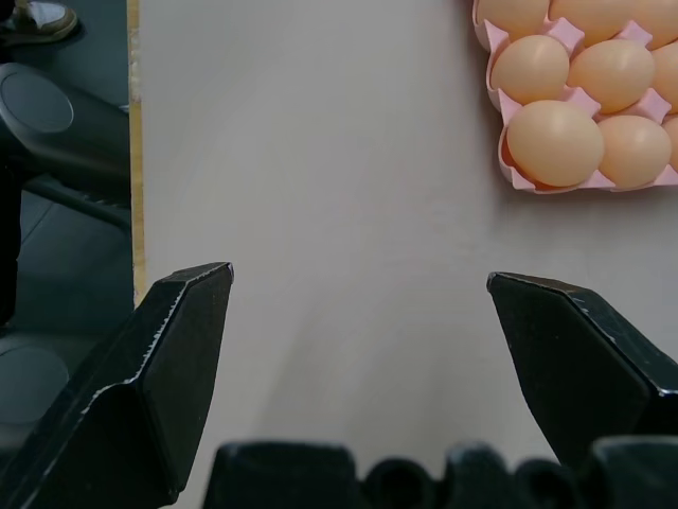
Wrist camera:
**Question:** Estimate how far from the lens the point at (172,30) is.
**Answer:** That's 0.248 m.

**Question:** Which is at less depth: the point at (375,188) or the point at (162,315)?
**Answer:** It looks like the point at (162,315) is nearer.

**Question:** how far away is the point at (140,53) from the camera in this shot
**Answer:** Maybe 0.241 m.

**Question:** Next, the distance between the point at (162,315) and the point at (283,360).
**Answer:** They're about 0.130 m apart.

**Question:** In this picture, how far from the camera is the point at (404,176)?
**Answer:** 0.229 m or so.

